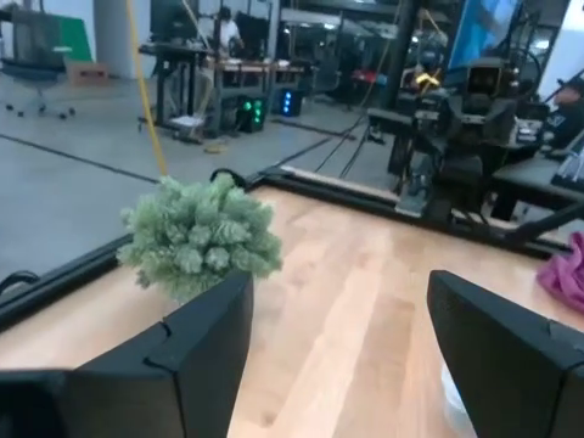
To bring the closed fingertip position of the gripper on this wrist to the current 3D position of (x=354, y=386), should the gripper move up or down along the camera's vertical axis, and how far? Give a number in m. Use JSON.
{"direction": "down", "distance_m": 0.131}

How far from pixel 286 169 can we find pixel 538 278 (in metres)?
0.53

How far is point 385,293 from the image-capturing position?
49.7 cm

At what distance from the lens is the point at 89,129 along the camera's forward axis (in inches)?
143.36

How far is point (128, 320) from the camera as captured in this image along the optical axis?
1.291 ft

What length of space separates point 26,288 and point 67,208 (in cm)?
211.1

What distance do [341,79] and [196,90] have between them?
5.660ft

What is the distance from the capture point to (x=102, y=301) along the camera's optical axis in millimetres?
416

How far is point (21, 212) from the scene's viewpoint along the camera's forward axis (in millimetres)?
2146

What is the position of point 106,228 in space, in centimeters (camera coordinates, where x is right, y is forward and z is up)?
(-97.7, 211.4, -4.9)

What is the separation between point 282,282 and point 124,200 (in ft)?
7.28

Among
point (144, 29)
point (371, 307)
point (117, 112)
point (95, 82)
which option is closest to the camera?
point (371, 307)

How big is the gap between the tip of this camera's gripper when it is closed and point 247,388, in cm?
26.3

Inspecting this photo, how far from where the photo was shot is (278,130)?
4.46m

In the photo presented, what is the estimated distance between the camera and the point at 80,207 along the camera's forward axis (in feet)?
7.50

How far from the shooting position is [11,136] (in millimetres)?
3193

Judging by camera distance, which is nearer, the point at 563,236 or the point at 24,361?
the point at 24,361

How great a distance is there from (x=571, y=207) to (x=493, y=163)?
1.176ft

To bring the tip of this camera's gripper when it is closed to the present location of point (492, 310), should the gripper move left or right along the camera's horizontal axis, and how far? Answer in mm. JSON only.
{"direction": "right", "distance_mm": 25}

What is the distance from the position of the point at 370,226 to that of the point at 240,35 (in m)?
3.80

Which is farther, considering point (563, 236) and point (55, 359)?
point (563, 236)

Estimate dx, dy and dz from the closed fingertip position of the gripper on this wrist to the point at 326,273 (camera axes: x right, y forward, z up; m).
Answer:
(0.032, 0.418, -0.053)

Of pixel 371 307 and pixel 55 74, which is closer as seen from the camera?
pixel 371 307

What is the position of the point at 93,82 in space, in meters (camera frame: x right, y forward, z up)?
(-2.417, 4.885, 1.667)

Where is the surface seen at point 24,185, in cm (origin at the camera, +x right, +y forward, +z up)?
(-162.5, 245.3, 20.3)

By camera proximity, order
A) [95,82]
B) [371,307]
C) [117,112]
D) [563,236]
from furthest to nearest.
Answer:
[95,82]
[117,112]
[563,236]
[371,307]

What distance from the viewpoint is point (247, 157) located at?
339.8 cm
